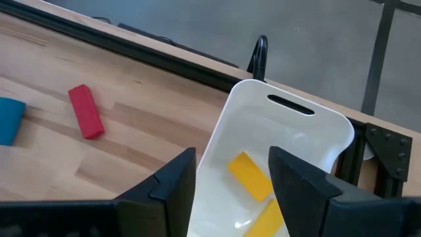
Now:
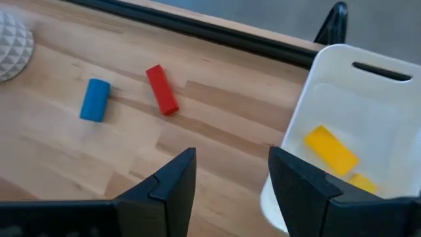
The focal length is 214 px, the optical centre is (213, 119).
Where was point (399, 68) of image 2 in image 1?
[304, 103]
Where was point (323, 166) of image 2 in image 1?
[245, 192]
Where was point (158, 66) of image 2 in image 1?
[83, 85]
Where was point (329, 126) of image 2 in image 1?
[252, 153]
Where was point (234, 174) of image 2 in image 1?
hidden
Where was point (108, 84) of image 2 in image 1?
[23, 103]
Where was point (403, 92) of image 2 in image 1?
[311, 124]
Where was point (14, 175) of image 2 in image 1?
out of view
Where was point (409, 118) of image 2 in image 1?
[319, 146]
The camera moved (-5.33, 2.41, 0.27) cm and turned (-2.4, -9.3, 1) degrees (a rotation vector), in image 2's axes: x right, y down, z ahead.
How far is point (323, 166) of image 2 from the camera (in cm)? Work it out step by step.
Match in image 1: (245, 192)
Lens distortion: small
Without the rotation = (245, 192) rotated by (2.4, 9.3, -1) degrees = (282, 184)
Shift in x = 282 − 323 = -41 px
Pixels from centre = 282 − 213 = 69 px
Depth = (focal length × move right − pixels from centre × move ahead) / shift = (214 × (-5.33) − 69 × 0.27) / (-41) = (-1140.62 − 18.63) / (-41) = -1159.25 / (-41) = 28.3 cm
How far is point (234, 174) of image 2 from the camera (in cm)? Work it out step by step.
Match in image 1: hidden, so can't triangulate
Depth by eye ≈ 29.4 cm
